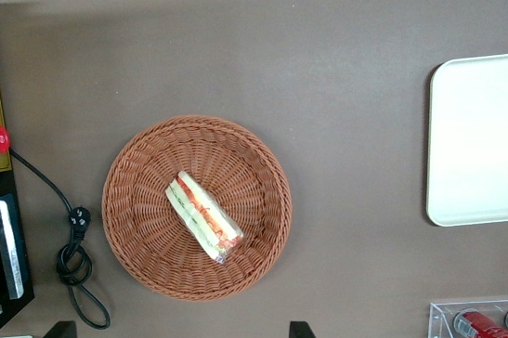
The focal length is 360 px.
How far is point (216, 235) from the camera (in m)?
0.493
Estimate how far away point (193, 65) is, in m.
0.562
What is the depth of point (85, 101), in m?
0.576
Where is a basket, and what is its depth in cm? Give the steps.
Location: (224, 157)
Edges: (102, 208), (291, 208)
Span in pixels = 291 - 102 = 189 px
Real span: about 29.0 cm
Distance = focal length * real span / span in pixels = 360 * 29.0 / 189 = 55.2 cm
